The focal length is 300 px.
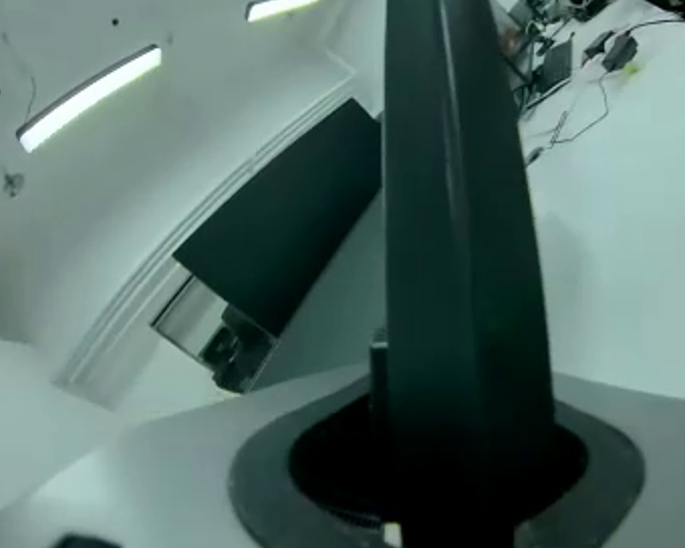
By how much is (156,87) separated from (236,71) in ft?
3.847

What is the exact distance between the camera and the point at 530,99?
2.684ft

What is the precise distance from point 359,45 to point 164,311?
423.4 cm

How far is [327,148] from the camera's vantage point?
679 millimetres

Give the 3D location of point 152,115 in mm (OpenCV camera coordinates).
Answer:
(-2166, -1587, 2946)

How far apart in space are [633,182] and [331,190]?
1.885 ft

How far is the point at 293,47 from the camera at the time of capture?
3.866 meters

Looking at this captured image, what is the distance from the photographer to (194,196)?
119.30 inches

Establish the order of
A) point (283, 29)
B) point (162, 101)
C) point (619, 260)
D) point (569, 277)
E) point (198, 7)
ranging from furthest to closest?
1. point (283, 29)
2. point (162, 101)
3. point (198, 7)
4. point (569, 277)
5. point (619, 260)

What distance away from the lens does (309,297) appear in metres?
0.445

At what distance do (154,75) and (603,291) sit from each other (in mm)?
3757

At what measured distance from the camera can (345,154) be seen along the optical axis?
696 millimetres

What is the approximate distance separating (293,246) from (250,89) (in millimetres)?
3826

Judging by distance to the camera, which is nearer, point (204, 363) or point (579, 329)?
point (579, 329)

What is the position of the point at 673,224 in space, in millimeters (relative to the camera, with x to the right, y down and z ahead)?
(373, -38, 217)

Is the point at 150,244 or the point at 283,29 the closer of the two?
the point at 150,244

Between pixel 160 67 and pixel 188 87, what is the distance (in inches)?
21.06

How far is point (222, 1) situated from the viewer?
246.6 centimetres

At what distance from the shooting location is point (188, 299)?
319.8 cm

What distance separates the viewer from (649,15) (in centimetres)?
36.0

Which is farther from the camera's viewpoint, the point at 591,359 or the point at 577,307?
the point at 577,307

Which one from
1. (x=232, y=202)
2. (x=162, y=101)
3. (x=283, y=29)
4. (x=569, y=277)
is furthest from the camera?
(x=283, y=29)

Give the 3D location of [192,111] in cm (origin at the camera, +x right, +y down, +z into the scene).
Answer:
(-180.5, -174.7, 316.1)
